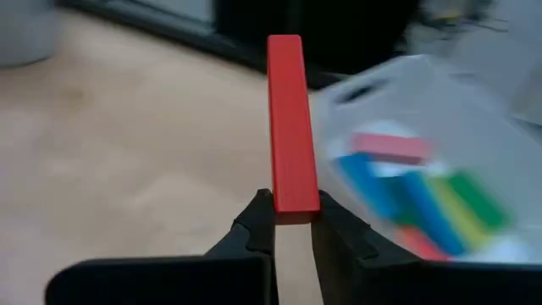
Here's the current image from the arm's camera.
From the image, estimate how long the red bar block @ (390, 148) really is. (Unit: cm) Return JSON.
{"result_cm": 7.7}
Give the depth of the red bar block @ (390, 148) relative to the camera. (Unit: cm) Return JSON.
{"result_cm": 27.3}
